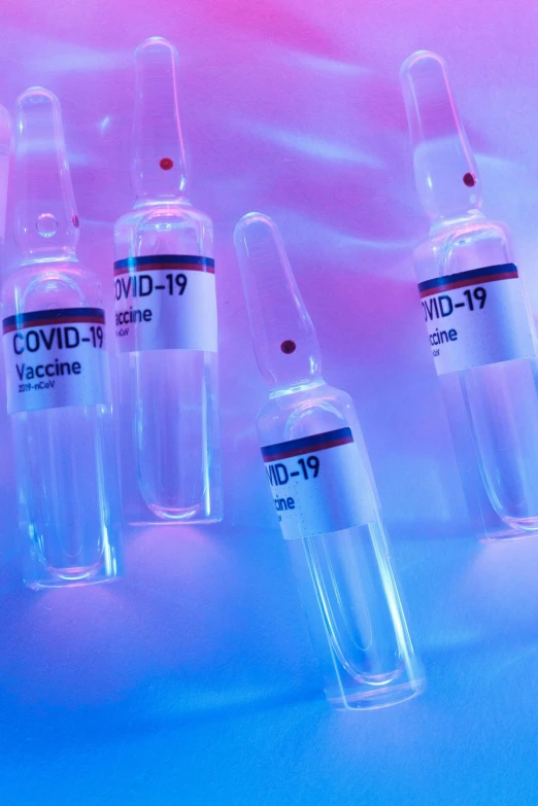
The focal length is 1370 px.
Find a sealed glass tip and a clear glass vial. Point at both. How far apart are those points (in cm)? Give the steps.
Sealed glass tip: pixel (275, 306), depth ≈ 16.5 cm
Clear glass vial: pixel (326, 493), depth ≈ 16.0 cm
Difference in the image plane ≈ 2.3 cm
Depth difference = 16.5 - 16.0 = 0.5 cm
Distance = sqrt(difference in the image plane^2 + depth difference^2) = sqrt(2.3^2 + 0.5^2) = 2.4 cm
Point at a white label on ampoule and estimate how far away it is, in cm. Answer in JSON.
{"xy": [318, 484], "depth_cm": 16.0}
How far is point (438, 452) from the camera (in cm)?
17.8
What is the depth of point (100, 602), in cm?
17.1
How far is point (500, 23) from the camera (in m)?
0.185
